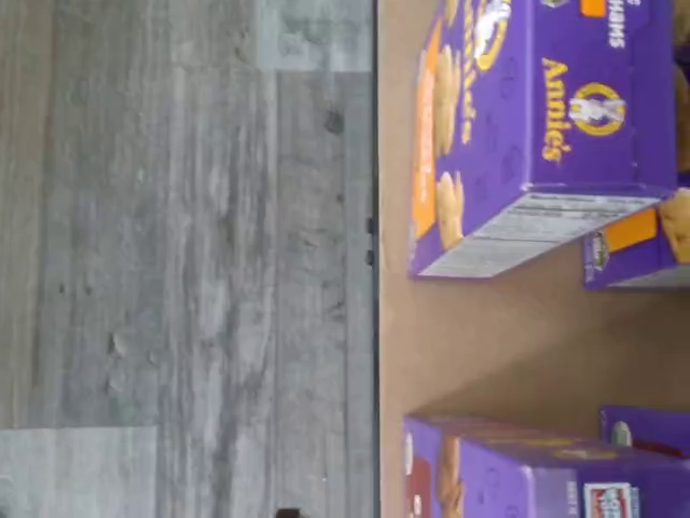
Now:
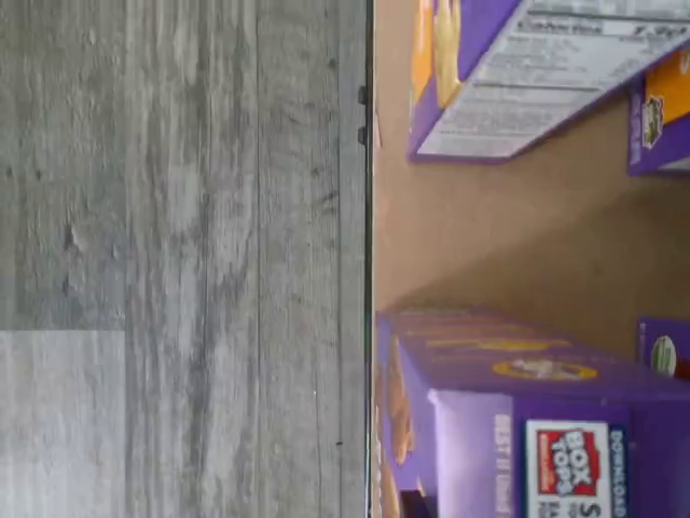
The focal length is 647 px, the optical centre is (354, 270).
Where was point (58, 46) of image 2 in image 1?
[110, 183]
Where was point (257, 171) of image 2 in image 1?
[276, 285]
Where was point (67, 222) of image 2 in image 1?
[110, 331]
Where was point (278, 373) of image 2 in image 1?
[292, 462]
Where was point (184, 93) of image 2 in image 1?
[217, 221]
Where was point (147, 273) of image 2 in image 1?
[179, 374]
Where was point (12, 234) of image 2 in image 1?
[62, 341]
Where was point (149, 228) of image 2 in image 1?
[182, 334]
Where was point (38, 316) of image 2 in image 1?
[80, 414]
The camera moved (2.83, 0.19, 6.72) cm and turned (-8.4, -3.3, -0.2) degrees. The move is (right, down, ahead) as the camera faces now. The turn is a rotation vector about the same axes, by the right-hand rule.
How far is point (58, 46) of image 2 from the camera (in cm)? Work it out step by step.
Match in image 1: (110, 183)
Lens distortion: small
With the camera's turn undone = (110, 183) rotated by (8.4, 3.3, 0.2) degrees = (145, 86)
Parallax in x = 145 - 58 = 87 px
Pixels from centre = 145 - 354 = -209 px
Depth = (focal length * move right - pixels from centre * move ahead) / parallax = (647 * 2.83 - (-209) * 6.72) / 87 = (1831.01 - (-1404.48)) / 87 = 3235.49 / 87 = 37.2 cm
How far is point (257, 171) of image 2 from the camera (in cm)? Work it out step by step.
Match in image 1: (276, 285)
Lens distortion: small
With the camera's turn undone = (276, 285) rotated by (8.4, 3.3, 0.2) degrees = (313, 190)
Parallax in x = 313 - 257 = 56 px
Pixels from centre = 313 - 354 = -41 px
Depth = (focal length * move right - pixels from centre * move ahead) / parallax = (647 * 2.83 - (-41) * 6.72) / 56 = (1831.01 - (-275.52)) / 56 = 2106.53 / 56 = 37.6 cm
